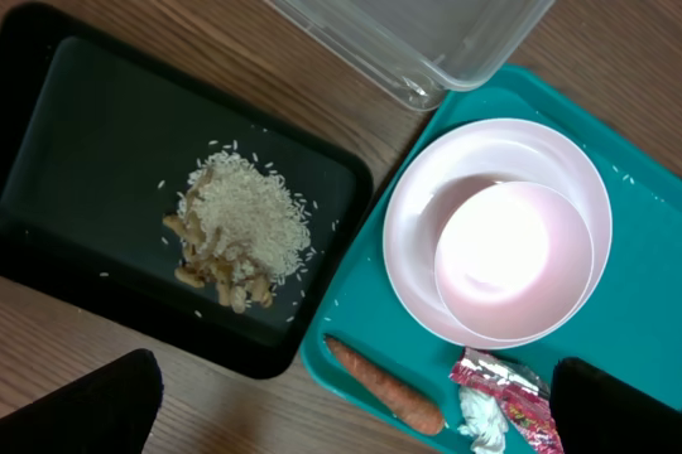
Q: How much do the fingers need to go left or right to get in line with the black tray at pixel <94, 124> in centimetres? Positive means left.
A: 20.3
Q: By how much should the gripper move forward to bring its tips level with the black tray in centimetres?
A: 24.5
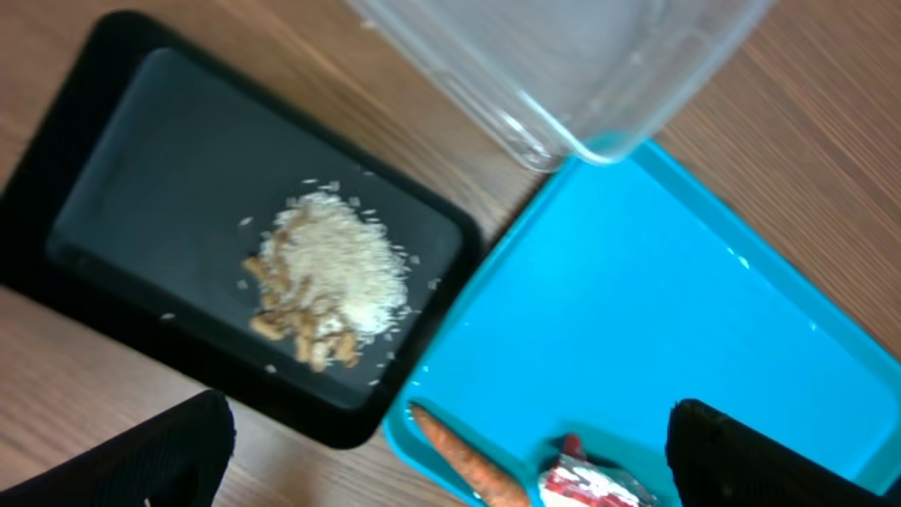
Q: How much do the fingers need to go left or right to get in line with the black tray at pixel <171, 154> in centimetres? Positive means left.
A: 19.2
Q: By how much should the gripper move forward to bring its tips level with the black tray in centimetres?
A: 23.7
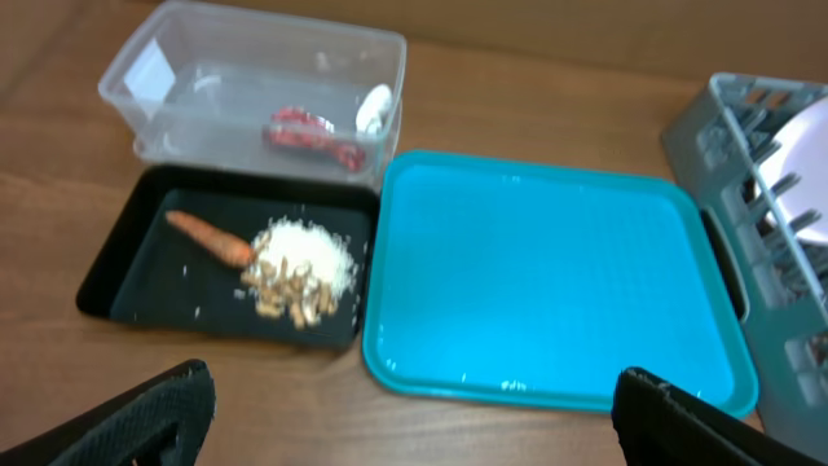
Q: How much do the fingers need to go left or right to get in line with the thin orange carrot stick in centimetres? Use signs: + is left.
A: 20.0
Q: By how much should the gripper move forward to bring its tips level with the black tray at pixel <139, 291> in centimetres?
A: 28.7
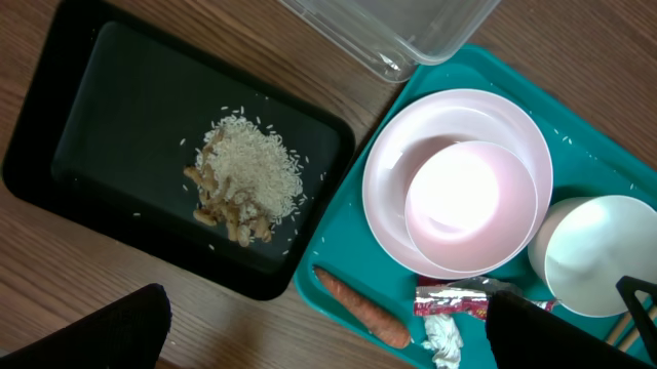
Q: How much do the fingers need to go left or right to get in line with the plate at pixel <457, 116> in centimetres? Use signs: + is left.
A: -12.2
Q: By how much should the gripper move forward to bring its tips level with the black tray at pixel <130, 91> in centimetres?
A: 25.1
